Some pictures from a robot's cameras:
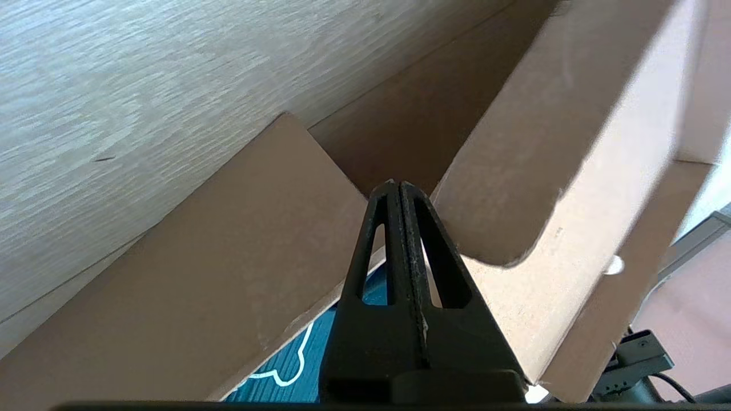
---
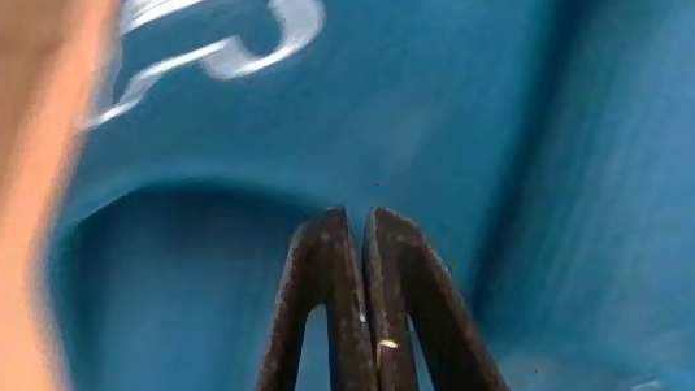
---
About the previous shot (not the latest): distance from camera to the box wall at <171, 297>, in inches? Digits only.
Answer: 7.5
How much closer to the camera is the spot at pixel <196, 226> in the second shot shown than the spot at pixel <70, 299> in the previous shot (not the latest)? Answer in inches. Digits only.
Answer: 2.3
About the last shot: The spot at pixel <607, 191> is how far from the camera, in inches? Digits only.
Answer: 6.1
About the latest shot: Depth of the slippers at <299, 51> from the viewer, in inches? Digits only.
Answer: 6.2
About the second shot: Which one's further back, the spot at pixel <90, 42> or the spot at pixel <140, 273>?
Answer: spot at pixel <90, 42>
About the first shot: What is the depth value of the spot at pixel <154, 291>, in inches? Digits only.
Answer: 7.7
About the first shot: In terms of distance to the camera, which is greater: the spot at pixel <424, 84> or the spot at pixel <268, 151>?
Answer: spot at pixel <424, 84>
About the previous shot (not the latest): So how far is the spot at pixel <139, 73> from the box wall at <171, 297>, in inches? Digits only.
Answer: 4.3
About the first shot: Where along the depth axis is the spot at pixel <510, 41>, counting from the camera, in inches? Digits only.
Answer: 11.2
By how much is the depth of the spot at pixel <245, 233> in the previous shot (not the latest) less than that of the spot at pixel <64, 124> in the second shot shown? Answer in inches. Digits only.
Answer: 2.6
